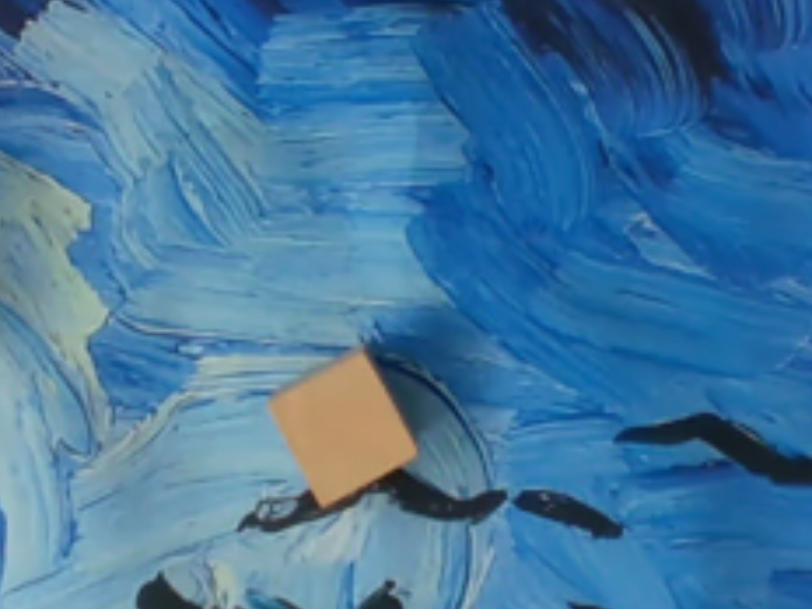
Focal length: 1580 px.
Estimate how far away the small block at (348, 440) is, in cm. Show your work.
Actual size ≈ 3.0 cm
Edge pixels: (314, 377), (371, 481)
Apparent size = √((371 - 314)² + (481 - 377)²) = 119 px
Distance = focal length · actual size / apparent size = 1580 · 3.0 / 119 = 39.8 cm
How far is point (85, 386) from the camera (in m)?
0.42
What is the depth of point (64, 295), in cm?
41.8
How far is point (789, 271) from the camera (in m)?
0.42
